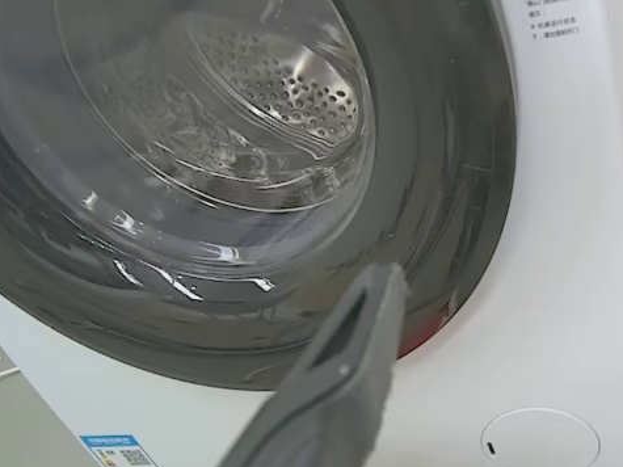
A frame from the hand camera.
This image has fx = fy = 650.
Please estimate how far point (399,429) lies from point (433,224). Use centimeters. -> 27.0 centimeters
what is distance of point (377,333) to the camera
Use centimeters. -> 10.0 centimeters
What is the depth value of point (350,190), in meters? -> 0.518 meters
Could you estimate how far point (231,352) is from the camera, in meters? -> 0.585 meters
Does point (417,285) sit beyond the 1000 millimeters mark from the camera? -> no
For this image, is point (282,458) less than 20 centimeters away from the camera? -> yes
